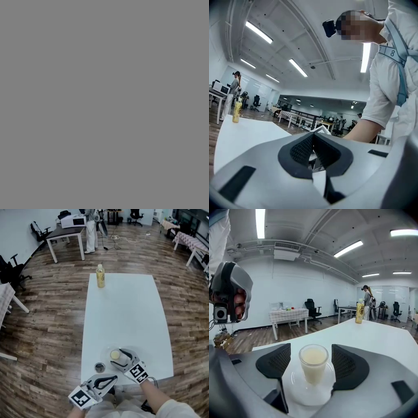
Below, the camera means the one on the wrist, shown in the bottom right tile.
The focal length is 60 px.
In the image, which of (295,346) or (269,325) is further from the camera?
(269,325)

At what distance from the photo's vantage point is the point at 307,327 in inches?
80.86

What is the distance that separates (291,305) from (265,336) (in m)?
1.183

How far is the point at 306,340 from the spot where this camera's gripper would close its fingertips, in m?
0.161

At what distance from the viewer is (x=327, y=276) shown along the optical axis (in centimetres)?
297.0

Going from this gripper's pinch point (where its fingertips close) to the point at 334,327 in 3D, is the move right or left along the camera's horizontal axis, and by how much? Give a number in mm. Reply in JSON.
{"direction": "right", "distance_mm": 143}

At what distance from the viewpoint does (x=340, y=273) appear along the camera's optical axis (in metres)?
2.918

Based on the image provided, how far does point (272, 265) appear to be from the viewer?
165.2 cm

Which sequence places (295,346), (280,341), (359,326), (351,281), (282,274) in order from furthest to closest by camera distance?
(351,281), (282,274), (280,341), (359,326), (295,346)

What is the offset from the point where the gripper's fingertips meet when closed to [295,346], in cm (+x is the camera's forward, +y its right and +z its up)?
(11.0, -5.6, -7.4)

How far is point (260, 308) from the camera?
5.751ft

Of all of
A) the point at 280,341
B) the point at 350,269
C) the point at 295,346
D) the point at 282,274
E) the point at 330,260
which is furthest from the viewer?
the point at 350,269

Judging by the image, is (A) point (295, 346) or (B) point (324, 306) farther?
(B) point (324, 306)

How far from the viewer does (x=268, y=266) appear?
1.599m

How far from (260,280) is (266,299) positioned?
72.4 centimetres

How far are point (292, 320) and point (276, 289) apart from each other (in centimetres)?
138.6

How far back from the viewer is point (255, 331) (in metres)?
1.530

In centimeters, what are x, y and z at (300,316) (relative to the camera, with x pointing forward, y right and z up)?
(151.2, -33.2, -7.7)

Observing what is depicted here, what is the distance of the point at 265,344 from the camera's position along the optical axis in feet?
3.559

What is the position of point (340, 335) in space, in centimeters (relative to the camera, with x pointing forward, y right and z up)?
(28.6, 13.4, -11.0)

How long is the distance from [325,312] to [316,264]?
229.2 cm

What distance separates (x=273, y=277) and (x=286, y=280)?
0.503 m

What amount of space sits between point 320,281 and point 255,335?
3.402 meters

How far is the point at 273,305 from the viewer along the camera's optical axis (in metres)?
1.677

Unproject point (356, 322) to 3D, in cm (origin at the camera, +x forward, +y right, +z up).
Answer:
(43.8, 34.8, -7.0)

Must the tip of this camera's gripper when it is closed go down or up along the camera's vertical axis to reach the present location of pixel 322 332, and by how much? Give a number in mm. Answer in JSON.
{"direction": "down", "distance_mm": 49}

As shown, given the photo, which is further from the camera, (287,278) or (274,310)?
(287,278)
